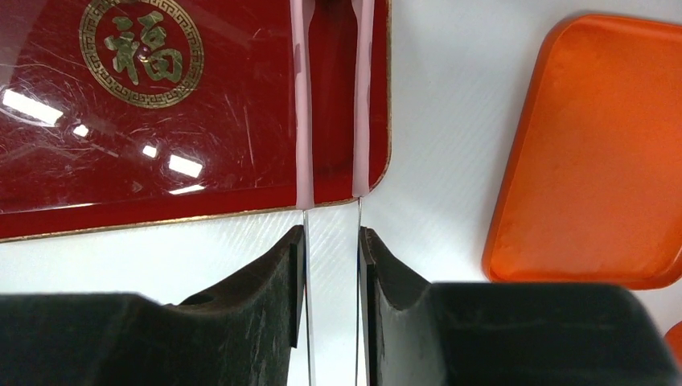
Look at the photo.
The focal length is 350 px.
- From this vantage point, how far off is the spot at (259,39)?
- 17.5 cm
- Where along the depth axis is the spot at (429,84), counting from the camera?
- 20.3 cm
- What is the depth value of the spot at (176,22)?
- 16.6 cm
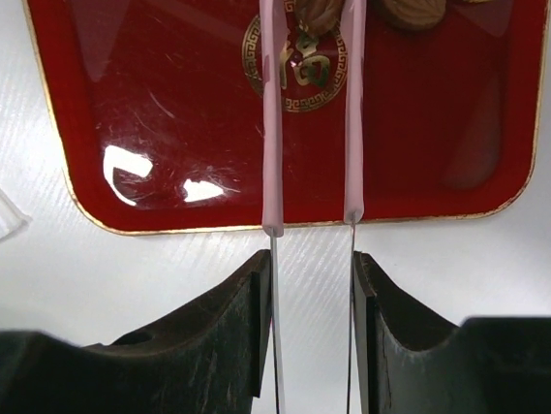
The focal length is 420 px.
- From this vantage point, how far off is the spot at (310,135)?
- 22.6 cm
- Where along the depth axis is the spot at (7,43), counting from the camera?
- 22.9 cm
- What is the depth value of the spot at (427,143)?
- 22.2 cm
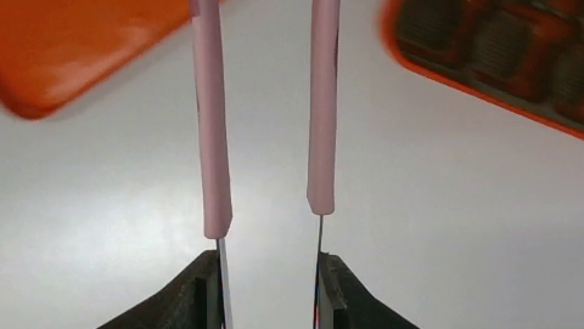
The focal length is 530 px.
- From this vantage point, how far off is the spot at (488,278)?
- 34.2 cm
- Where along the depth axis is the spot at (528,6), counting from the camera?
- 25.6 cm
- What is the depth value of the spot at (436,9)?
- 28.6 cm
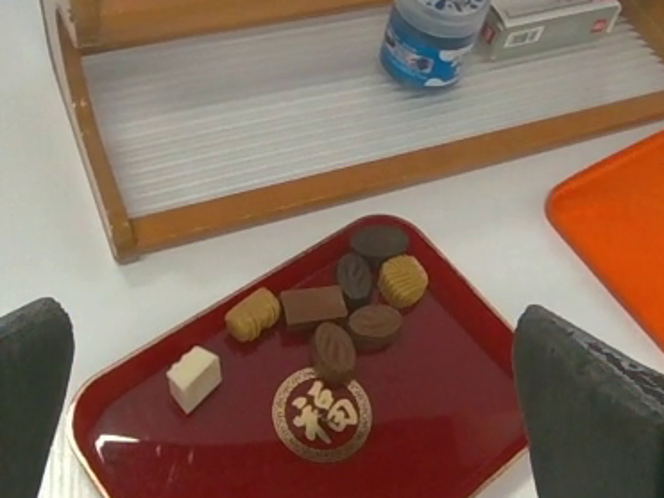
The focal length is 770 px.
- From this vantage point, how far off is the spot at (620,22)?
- 66.2 cm
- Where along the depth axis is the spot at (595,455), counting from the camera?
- 10.6 cm
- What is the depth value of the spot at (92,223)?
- 47.8 cm
